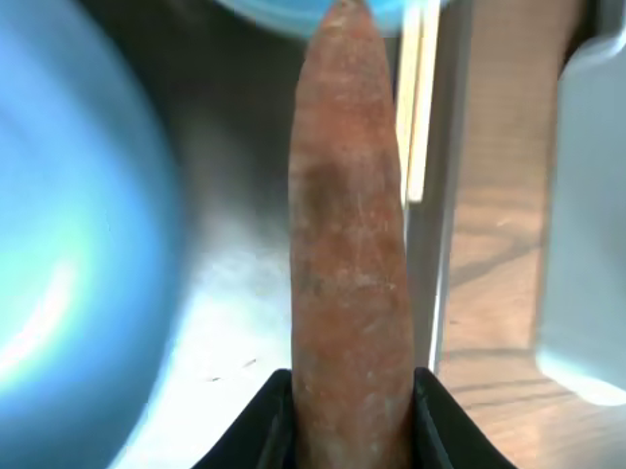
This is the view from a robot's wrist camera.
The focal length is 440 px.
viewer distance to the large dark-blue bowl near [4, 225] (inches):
6
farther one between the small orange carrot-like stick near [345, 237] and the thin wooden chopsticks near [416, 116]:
thin wooden chopsticks
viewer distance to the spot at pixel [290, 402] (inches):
3
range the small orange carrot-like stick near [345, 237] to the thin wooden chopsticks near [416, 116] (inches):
5
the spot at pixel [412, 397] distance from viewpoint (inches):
3
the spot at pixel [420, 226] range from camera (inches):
8
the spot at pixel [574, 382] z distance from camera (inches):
8
